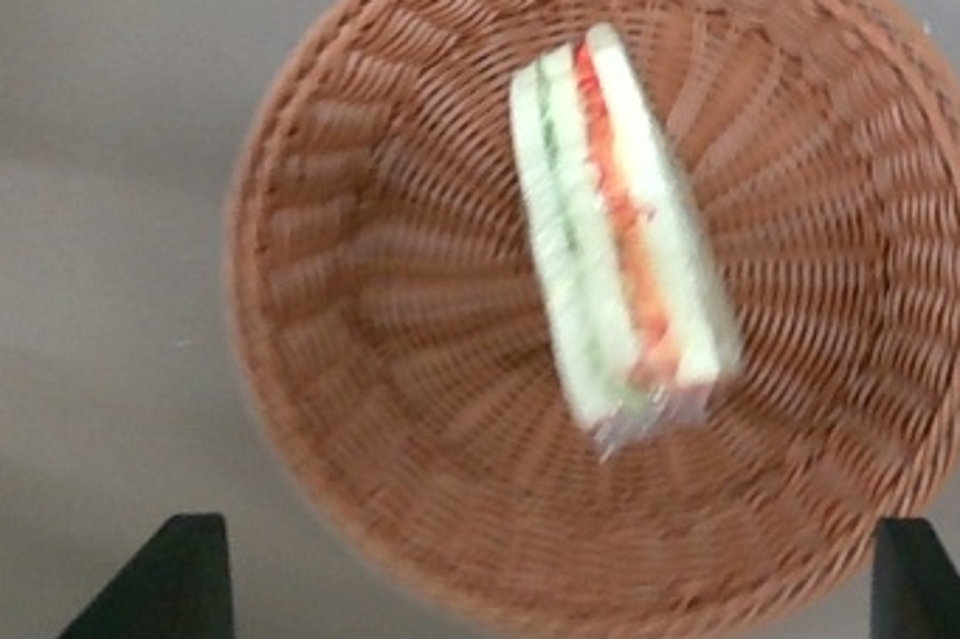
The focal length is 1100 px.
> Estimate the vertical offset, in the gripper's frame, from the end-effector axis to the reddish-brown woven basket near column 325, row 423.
87 millimeters down
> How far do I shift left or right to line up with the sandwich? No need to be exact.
7 millimeters right
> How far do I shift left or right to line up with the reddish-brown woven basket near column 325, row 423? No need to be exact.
112 millimeters left
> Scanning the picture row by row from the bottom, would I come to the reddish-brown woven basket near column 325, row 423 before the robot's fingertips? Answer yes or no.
no
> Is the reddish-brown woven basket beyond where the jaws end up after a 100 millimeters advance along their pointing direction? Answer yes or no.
yes
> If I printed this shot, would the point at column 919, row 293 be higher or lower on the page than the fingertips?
higher
